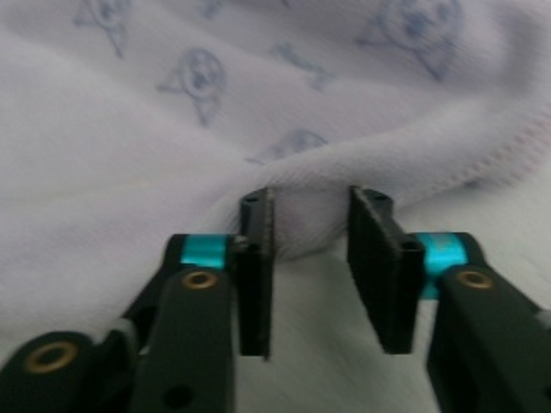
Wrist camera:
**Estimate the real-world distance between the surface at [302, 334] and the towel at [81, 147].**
I'd say 9.6 centimeters.

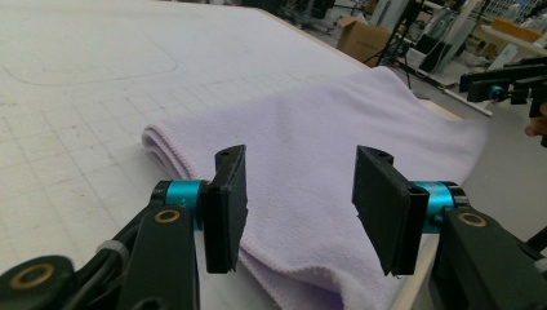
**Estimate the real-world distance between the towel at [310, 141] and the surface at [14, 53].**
I'd say 26.8 centimeters.

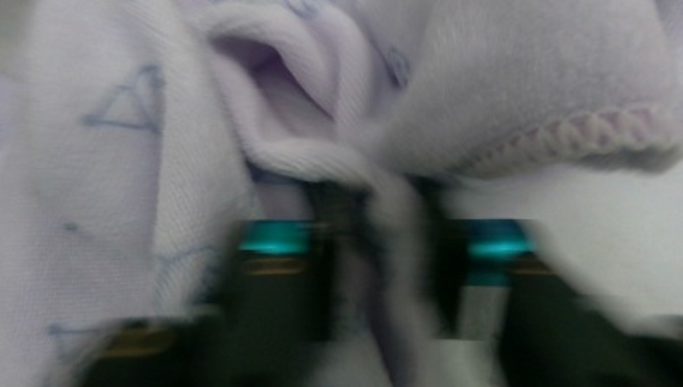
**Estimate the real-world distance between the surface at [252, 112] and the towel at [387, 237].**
I'd say 7.3 centimeters.

